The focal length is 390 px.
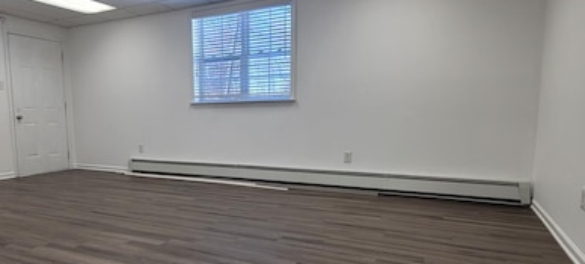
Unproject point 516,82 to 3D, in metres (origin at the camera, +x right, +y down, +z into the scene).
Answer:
(2.15, -0.47, 4.10)

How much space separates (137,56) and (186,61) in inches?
36.6

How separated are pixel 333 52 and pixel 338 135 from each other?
981 mm

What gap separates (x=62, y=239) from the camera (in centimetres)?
268

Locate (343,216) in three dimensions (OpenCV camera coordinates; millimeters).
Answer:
(433, 764, 3502)

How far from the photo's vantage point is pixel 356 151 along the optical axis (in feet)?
15.3

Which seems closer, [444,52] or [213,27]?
[444,52]

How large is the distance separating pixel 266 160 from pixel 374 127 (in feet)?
4.76

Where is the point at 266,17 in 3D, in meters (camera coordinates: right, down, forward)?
(-0.36, -1.45, 4.97)

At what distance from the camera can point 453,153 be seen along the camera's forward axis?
14.1ft

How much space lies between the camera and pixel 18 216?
3.27 m

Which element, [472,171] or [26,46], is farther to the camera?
[26,46]

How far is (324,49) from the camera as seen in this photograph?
474cm

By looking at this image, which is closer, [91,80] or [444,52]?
[444,52]

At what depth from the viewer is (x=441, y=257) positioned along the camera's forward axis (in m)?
2.54

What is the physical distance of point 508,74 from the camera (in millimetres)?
4113

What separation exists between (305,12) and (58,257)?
12.2ft

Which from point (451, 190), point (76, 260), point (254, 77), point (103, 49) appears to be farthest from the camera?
point (103, 49)

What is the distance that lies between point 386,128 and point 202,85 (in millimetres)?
2568

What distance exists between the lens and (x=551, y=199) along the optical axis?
329 cm

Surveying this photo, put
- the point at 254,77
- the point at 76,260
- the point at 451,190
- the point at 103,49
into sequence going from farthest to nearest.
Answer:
the point at 103,49
the point at 254,77
the point at 451,190
the point at 76,260

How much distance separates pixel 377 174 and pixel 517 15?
2.03 meters

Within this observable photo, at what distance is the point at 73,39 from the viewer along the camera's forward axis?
6256mm
